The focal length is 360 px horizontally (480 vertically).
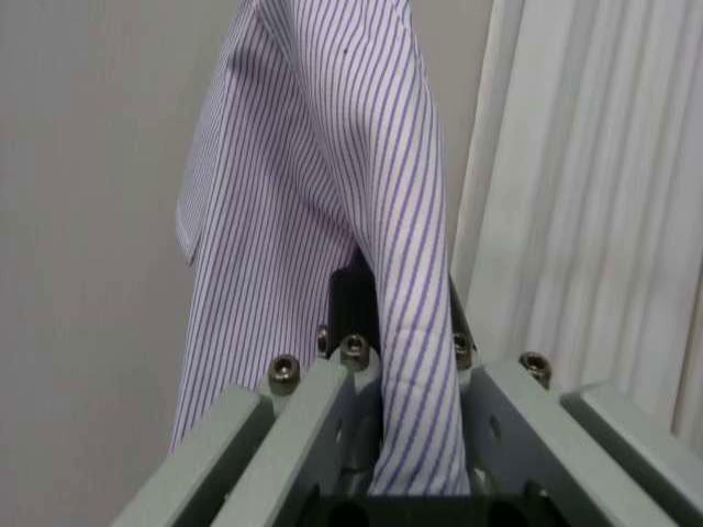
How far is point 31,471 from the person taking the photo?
0.360m

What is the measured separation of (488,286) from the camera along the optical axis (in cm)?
54.5

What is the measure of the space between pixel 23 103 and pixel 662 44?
0.677 metres

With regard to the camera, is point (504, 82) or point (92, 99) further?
point (504, 82)

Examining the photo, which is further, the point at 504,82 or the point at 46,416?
the point at 504,82

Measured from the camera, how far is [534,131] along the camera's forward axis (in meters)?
0.505

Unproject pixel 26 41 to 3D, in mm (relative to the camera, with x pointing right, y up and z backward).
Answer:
(-298, 155, -327)

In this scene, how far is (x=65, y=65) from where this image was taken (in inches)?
13.49

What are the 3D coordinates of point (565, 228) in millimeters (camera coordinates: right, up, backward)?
(284, 36, -468)

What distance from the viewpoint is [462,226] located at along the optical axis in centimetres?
59.1

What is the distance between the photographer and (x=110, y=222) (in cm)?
37.5

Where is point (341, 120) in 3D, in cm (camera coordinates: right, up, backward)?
(-0.3, 3.5, -11.5)

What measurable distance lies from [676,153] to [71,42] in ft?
2.109

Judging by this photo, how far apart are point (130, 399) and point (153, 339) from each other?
0.178 ft

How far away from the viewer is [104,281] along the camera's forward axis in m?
0.376

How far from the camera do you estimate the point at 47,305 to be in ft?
1.158

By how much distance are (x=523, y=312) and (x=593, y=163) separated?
0.169m

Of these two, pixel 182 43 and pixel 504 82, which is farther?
pixel 504 82

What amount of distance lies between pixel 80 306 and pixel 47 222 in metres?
0.069

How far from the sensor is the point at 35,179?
34.0cm

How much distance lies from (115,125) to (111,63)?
1.82 inches
